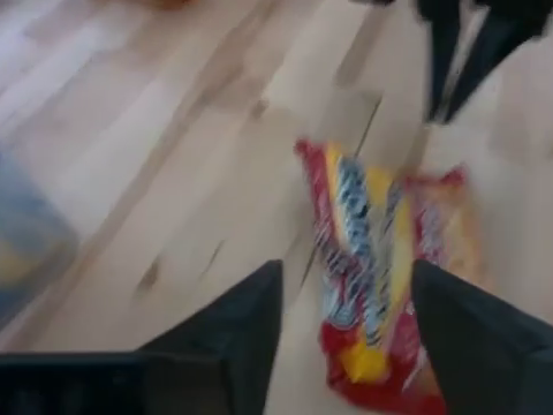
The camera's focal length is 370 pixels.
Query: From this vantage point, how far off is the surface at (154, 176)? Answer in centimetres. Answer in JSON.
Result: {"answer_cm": 26.1}
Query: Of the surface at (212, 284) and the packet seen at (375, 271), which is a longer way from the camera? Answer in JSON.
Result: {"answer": "surface at (212, 284)"}
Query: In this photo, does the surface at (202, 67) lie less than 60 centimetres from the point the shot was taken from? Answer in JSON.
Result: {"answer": true}
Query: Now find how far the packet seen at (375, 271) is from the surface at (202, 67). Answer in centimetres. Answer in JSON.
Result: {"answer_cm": 22.6}
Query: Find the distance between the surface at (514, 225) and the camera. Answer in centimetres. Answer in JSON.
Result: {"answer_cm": 23.3}
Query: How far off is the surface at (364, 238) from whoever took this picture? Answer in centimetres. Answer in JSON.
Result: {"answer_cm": 18.6}
